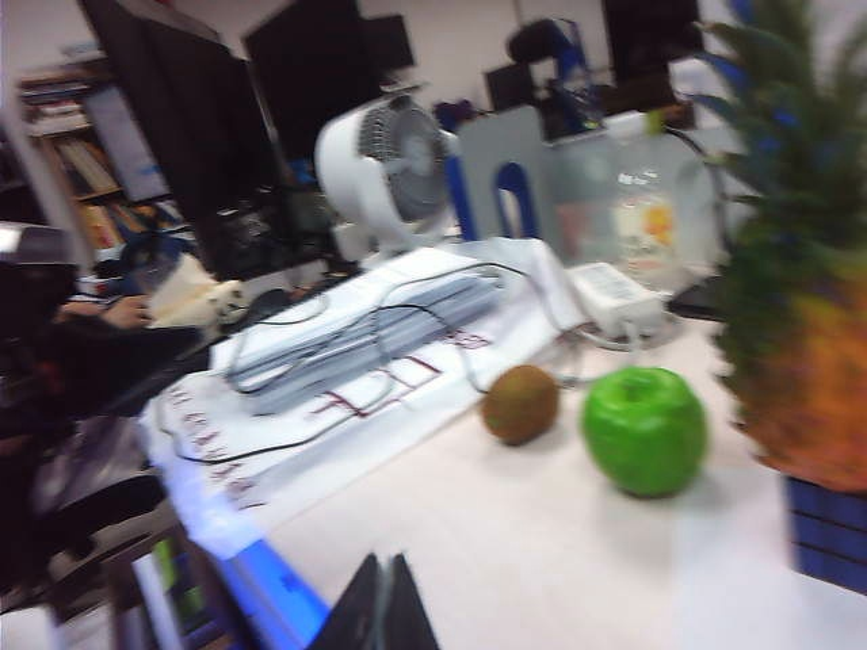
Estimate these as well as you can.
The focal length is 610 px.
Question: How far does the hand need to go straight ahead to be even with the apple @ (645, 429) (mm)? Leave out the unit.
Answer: 220

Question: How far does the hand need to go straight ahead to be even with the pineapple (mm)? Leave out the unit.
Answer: 155

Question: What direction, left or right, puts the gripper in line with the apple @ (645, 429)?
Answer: right

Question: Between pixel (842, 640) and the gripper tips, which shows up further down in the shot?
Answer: pixel (842, 640)

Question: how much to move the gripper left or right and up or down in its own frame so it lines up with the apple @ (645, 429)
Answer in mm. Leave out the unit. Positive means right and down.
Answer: 125, 164

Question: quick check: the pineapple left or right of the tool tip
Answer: right

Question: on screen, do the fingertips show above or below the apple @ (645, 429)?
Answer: below

